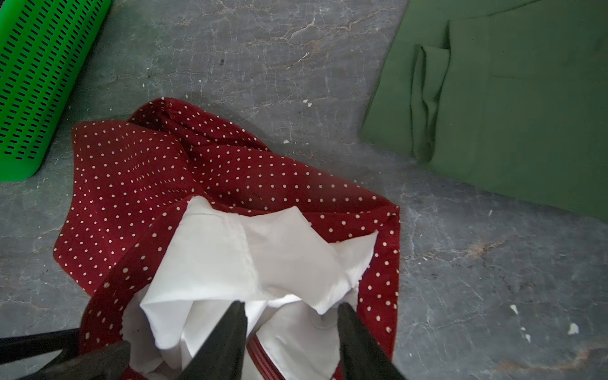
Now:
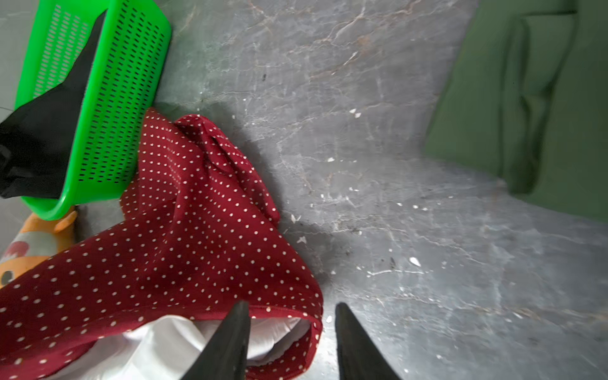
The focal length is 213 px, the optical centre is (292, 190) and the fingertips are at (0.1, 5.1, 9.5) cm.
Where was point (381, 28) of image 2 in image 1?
[328, 37]
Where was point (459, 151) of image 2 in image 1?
[385, 136]
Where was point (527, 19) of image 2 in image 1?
[424, 47]
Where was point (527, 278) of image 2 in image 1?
[430, 230]
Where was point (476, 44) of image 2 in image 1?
[394, 61]
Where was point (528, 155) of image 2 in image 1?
[428, 139]
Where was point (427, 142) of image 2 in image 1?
[363, 130]
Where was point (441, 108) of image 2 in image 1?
[372, 105]
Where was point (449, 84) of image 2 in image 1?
[377, 87]
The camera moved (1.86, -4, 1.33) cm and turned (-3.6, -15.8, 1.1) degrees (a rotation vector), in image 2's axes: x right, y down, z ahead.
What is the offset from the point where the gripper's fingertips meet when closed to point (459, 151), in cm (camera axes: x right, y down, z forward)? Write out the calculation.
Same point in image 1: (385, 136)
Lens distortion: small
Without the rotation = (385, 136) rotated by (3.6, 15.8, -1.1) degrees = (468, 107)
Parallax in y = 107 - 151 = -44 px
Pixels from centre = 107 - 190 = -83 px
Depth = (focal length × move down - pixels from centre × move ahead) / parallax = (213 × (-4) - (-83) × 1.33) / (-44) = (-852 - (-110.39)) / (-44) = -741.61 / (-44) = 16.9 cm
Right of the camera ≈ 13.2 cm
Down from the camera ≈ -2.8 cm
From the fingertips = (right, down, depth) - fingertips = (13.2, -2.8, 16.9) - (0.1, 5.1, 9.5) = (13.1, -7.9, 7.4) cm
Between the fingers? no
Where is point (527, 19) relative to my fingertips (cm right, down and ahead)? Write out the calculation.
Same point in image 1: (424, 47)
Lens distortion: small, but non-square pixels can throw off triangulation
Depth by eye ≈ 16.8 cm
Right of the camera ≈ 18.5 cm
Down from the camera ≈ -12.6 cm
From the fingertips = (right, down, depth) - fingertips = (18.5, -12.6, 16.8) - (0.1, 5.1, 9.5) = (18.4, -17.7, 7.3) cm
Between the fingers? no
